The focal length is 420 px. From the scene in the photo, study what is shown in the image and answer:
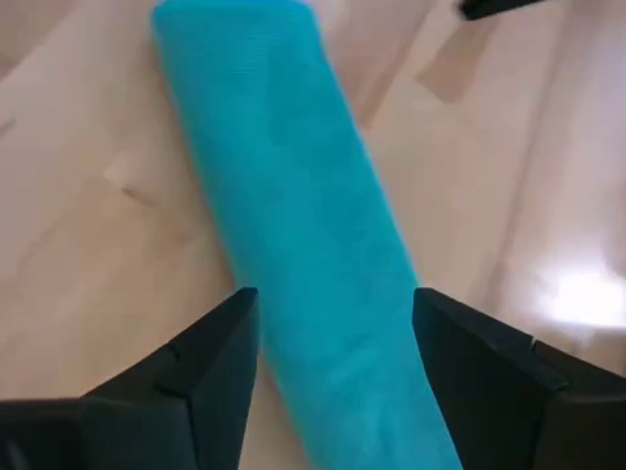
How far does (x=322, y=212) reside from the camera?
179mm

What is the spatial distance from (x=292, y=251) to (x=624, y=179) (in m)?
0.27

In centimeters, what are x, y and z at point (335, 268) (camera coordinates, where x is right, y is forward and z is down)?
(0.9, 17.7, 1.4)

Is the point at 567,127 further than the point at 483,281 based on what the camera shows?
Yes

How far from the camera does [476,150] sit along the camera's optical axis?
0.25m

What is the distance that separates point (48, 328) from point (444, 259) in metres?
0.18

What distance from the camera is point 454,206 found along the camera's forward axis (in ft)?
0.76

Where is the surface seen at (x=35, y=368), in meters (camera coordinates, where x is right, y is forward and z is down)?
(-0.094, 0.141, 0.045)

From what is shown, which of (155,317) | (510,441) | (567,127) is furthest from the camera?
(567,127)

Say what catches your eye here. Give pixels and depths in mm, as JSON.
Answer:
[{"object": "towel", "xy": [309, 222], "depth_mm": 175}]

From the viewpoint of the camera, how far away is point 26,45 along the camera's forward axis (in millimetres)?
158

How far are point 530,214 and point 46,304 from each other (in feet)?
0.82

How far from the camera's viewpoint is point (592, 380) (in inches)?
2.52

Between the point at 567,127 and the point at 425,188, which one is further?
the point at 567,127

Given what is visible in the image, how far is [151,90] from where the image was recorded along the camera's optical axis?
6.90 inches

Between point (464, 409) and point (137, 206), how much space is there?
0.14m

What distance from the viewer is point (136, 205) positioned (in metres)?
0.16

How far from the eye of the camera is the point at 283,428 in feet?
0.56
